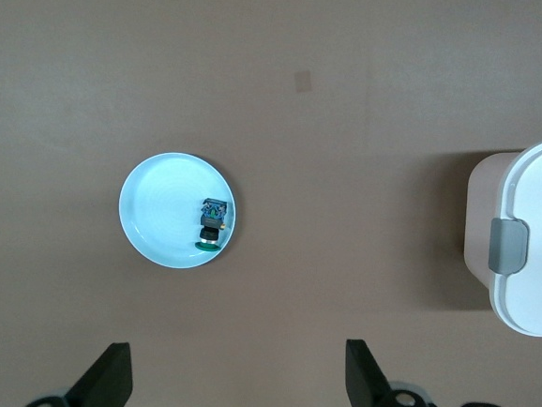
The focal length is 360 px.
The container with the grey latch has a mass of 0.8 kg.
distance from camera to point (347, 270)? Tell me briefly. Answer: Maybe 58.8 cm.
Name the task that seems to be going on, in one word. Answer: Unclear
What's the distance from my viewpoint to point (112, 56)? Tell me briefly. Answer: Estimated at 54.2 cm.
From where this photo was taken, how far away is the box at pixel (528, 253)? Tell me briefly. Answer: 41.6 cm.
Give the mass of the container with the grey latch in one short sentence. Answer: The container with the grey latch has a mass of 0.8 kg.
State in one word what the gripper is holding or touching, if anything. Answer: Nothing
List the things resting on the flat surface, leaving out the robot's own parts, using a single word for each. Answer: Plate, toy, container
